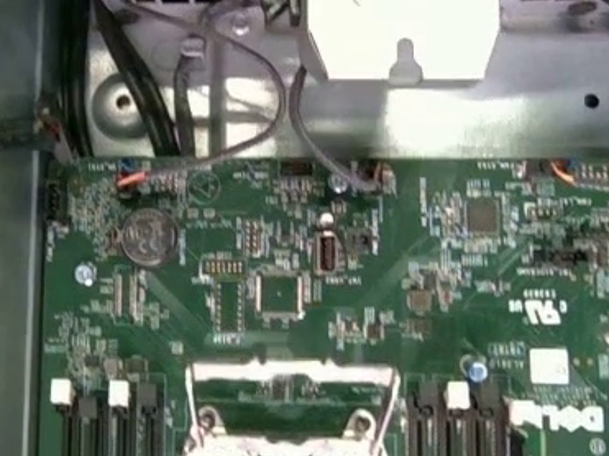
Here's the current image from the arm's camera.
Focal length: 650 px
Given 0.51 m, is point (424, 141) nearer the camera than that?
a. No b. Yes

b

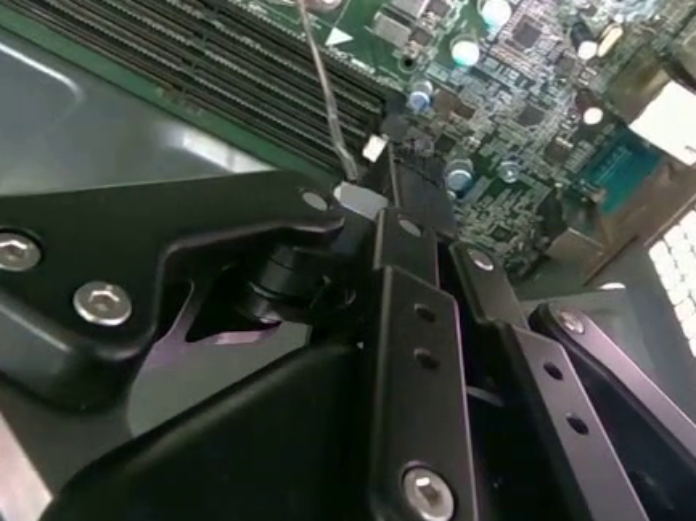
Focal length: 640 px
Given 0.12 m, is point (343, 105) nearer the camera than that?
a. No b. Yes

a

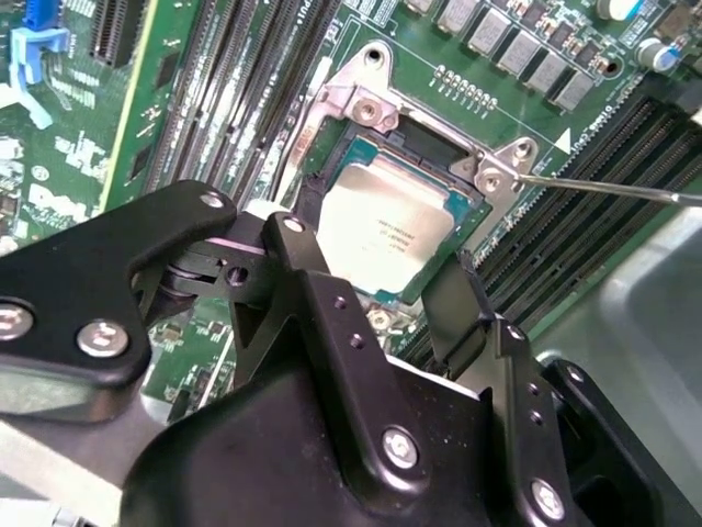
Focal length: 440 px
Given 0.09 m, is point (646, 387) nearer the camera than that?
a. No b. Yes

a

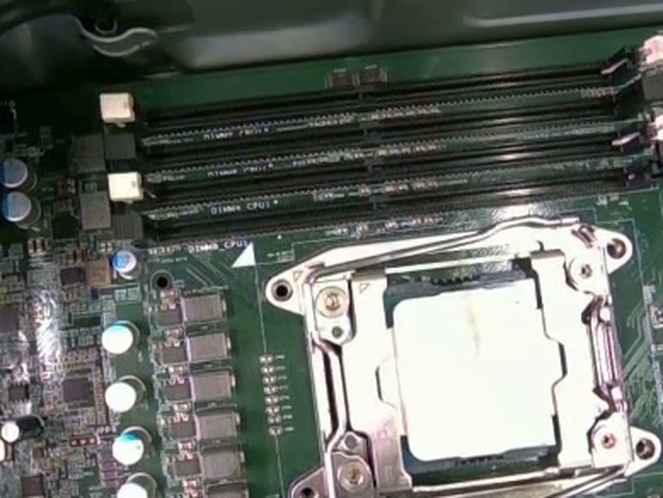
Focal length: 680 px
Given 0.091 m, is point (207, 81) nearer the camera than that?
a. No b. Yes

a

